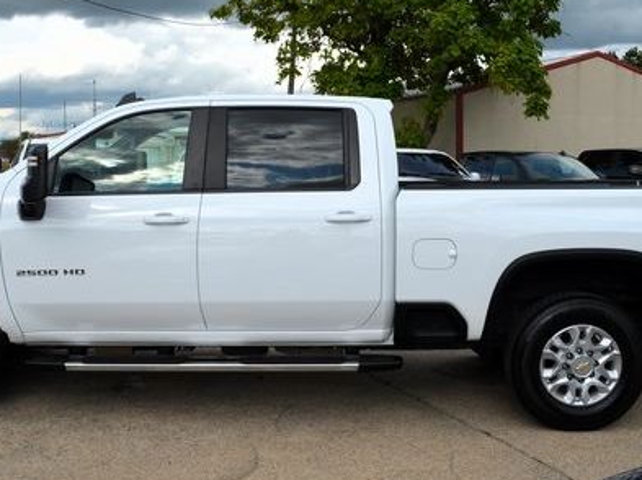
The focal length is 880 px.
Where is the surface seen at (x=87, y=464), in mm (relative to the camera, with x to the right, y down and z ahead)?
(-1250, 1201, 4703)

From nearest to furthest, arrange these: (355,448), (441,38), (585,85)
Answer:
(355,448)
(441,38)
(585,85)

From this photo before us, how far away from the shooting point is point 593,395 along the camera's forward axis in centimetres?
539

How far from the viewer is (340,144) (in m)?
5.46

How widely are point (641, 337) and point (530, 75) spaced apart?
1617 centimetres

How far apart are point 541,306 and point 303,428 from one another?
5.31ft

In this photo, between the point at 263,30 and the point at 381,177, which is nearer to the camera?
the point at 381,177

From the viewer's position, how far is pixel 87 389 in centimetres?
615

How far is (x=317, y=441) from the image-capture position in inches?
204

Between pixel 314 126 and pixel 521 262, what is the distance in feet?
4.91

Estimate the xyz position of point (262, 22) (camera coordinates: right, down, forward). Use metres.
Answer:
(-1.51, -5.61, 22.51)

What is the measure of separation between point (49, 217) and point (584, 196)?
3.18m

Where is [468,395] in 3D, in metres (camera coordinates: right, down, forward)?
(1.01, 1.08, 6.20)

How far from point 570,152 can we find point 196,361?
2457 centimetres

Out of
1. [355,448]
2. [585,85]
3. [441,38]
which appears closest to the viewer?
[355,448]

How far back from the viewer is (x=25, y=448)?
4954 millimetres

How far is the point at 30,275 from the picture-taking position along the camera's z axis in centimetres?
522

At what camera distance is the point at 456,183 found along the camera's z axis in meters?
5.44

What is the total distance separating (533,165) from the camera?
601 inches

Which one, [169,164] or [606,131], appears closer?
[169,164]

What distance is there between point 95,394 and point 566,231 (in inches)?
129

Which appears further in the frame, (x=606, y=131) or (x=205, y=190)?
(x=606, y=131)

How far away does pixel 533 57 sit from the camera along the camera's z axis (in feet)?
68.0
